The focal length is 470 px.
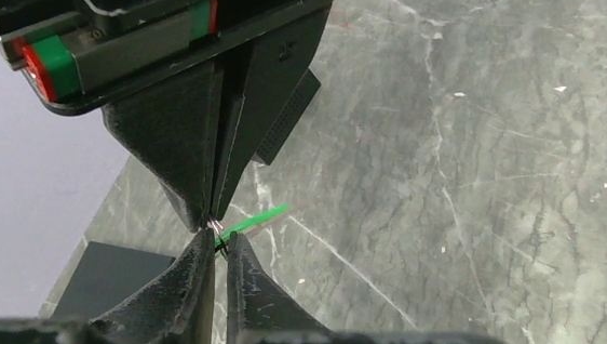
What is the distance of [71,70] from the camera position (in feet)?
0.212

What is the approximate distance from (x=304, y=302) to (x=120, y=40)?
12.17 inches

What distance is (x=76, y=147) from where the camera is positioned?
0.567 m

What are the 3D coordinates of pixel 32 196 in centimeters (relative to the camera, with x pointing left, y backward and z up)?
(33.0, -53.0, -2.9)

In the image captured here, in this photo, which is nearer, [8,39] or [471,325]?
[8,39]

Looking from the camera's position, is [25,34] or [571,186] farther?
[571,186]

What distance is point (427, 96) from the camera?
395 mm

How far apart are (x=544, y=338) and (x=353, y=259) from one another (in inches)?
5.06

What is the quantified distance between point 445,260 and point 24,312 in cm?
50.1

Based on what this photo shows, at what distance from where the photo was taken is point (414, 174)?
36.1cm

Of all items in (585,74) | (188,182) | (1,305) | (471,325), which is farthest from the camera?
(1,305)

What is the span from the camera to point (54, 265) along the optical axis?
1.823ft

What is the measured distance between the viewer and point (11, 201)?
20.17 inches

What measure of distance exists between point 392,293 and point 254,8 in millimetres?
266

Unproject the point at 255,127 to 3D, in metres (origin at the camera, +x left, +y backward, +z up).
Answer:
(0.013, -0.120, 0.012)

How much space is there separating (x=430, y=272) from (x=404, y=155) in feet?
0.325

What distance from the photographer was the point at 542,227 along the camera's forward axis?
0.293m

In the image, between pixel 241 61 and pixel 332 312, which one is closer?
pixel 241 61

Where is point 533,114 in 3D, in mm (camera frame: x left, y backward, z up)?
(-153, -337, 39)

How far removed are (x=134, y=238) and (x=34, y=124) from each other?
18.8 centimetres

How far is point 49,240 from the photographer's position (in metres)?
0.549

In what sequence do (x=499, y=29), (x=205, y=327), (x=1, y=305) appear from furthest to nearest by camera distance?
1. (x=1, y=305)
2. (x=499, y=29)
3. (x=205, y=327)

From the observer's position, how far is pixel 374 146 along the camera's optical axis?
39.6cm
